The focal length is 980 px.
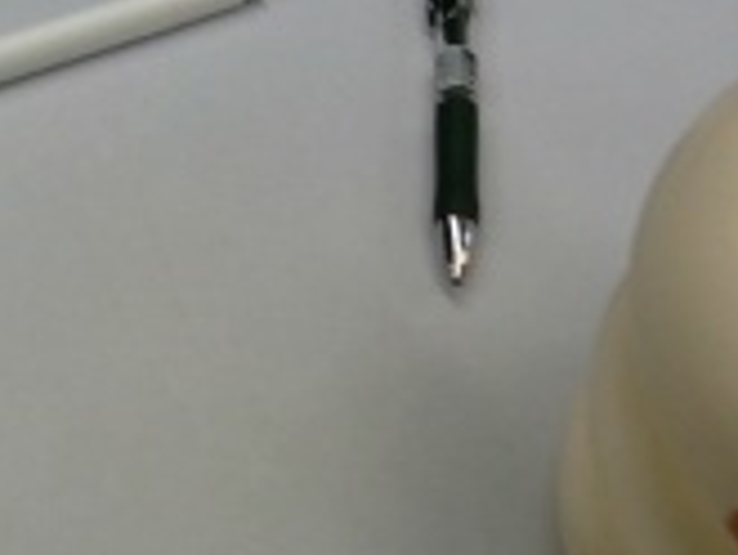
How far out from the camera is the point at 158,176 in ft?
0.838

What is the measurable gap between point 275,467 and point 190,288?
0.052 meters

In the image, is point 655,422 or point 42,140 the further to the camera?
point 42,140

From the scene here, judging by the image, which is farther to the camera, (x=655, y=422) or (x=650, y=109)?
(x=650, y=109)

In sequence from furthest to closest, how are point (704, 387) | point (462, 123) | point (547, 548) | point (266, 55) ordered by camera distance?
point (266, 55), point (462, 123), point (547, 548), point (704, 387)

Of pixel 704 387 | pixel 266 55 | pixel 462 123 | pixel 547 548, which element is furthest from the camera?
pixel 266 55

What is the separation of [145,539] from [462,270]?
0.310ft

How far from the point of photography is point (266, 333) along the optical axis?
0.229 metres

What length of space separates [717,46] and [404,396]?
14.3 centimetres

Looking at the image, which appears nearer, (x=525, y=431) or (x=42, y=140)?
(x=525, y=431)

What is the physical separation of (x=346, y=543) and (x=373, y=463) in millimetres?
18

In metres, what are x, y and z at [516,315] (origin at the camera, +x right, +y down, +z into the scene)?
(0.034, 0.009, 0.231)

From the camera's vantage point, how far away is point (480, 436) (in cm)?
21.4

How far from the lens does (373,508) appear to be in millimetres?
205

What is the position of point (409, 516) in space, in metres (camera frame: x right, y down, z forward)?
(0.008, 0.049, 0.204)

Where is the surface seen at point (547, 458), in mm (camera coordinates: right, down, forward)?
(38, 38, 212)

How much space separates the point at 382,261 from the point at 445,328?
2.4cm

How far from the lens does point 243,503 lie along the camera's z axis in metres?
0.205

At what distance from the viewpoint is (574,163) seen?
257 millimetres

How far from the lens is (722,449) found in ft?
0.394

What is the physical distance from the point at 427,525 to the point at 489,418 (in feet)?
0.093

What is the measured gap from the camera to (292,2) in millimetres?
293

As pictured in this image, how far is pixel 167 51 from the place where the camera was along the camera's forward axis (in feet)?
0.923
